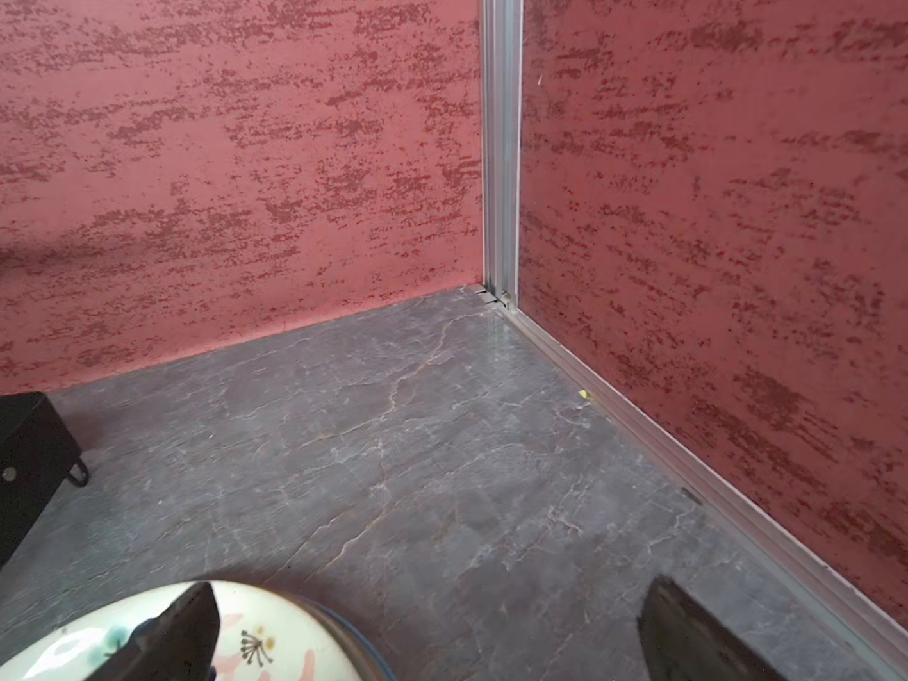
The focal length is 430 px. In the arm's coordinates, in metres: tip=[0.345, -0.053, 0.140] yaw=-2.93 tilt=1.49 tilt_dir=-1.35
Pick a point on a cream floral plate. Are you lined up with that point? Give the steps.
Cream floral plate: at (281, 675)
Where the gripper would land if it went straight down: below the picture
Error right in the picture ≈ -0.074 m
Error up in the picture ≈ 0.041 m
Picture right, in the arm's axes = (cos(yaw), sin(yaw)) = (cos(-2.93), sin(-2.93)) = (-0.978, -0.210)
Picture up, in the arm's axes = (-sin(yaw), cos(yaw)) = (0.210, -0.978)
Move = error right × picture right + error up × picture up = -0.074 × (-0.978, -0.210) + 0.041 × (0.210, -0.978) = (0.081, -0.025) m
New position = tip + move = (0.345, -0.053) + (0.081, -0.025) = (0.426, -0.078) m
Distance to move = √(0.081² + (-0.025)²) = 0.085 m
Lined up (within 0.02 m)? 0.085 ≥ 0.02, so no
